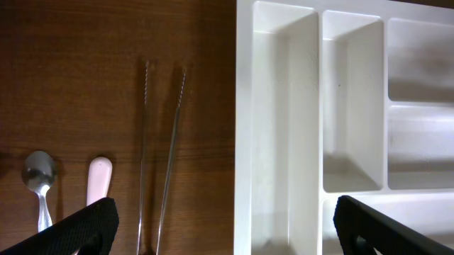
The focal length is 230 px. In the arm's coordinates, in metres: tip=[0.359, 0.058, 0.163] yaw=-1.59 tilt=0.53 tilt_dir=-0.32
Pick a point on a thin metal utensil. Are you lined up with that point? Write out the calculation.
Thin metal utensil: pixel (177, 110)
Spot straight below the gripper: (200, 163)
Error right in the image ≈ -0.027 m
Error up in the image ≈ 0.060 m
Image right, in the arm's axes = (cos(yaw), sin(yaw)) = (cos(-1.59), sin(-1.59)) = (-0.019, -1.000)
Image up, in the arm's axes = (-sin(yaw), cos(yaw)) = (1.000, -0.019)
Move = error right * image right + error up * image up = -0.027 * (-0.019, -1.000) + 0.060 * (1.000, -0.019) = (0.061, 0.026) m
Goal = tip + move = (0.359, 0.058) + (0.061, 0.026) = (0.420, 0.084) m
Length of the move = sqrt(0.061^2 + 0.026^2) = 0.066 m
Lined up (within 0.02 m)? 0.066 >= 0.02, so no
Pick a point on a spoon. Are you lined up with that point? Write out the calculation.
Spoon: pixel (40, 169)
Spot straight below the gripper: (200, 163)
Error right in the image ≈ -0.163 m
Error up in the image ≈ -0.004 m
Image right, in the arm's axes = (cos(yaw), sin(yaw)) = (cos(-1.59), sin(-1.59)) = (-0.019, -1.000)
Image up, in the arm's axes = (-sin(yaw), cos(yaw)) = (1.000, -0.019)
Move = error right * image right + error up * image up = -0.163 * (-0.019, -1.000) + (-0.004) * (1.000, -0.019) = (-0.001, 0.163) m
Goal = tip + move = (0.359, 0.058) + (-0.001, 0.163) = (0.358, 0.221) m
Length of the move = sqrt((-0.001)^2 + 0.163^2) = 0.163 m
Lined up (within 0.02 m)? 0.163 >= 0.02, so no
